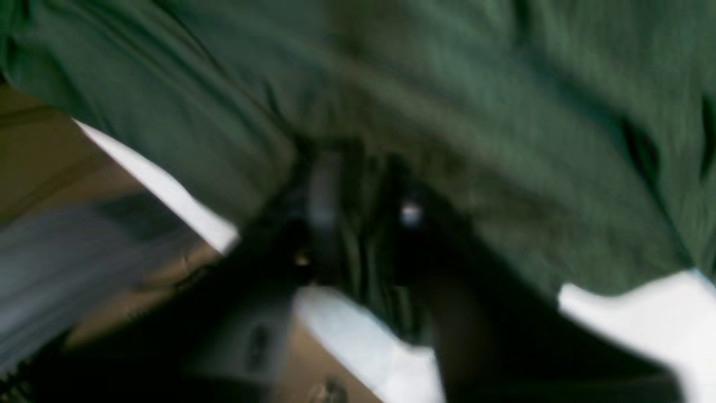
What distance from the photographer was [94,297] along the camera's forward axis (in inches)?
8.23

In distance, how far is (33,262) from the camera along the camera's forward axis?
0.19 m

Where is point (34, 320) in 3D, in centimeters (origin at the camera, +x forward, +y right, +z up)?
(17.6, -19.0, -7.0)

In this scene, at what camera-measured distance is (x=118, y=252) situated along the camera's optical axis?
0.753ft

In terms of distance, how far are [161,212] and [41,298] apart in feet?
0.35

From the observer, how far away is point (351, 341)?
20.4 centimetres

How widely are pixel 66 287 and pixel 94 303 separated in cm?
2.3

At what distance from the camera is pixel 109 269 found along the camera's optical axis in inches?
8.61

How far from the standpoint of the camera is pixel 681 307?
0.528ft

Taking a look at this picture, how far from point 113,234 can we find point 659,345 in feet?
1.21

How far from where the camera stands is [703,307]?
16.0 cm

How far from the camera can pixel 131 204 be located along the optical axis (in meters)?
0.26

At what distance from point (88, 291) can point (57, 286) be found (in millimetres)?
18

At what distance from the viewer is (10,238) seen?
188mm

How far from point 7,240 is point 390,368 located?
10.04 inches

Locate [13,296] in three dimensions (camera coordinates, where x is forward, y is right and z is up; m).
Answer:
(0.172, -0.198, -0.054)

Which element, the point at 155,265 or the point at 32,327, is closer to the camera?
the point at 32,327

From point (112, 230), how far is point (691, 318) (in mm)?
381

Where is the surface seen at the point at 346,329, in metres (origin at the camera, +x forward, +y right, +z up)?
(0.201, -0.008, -0.084)
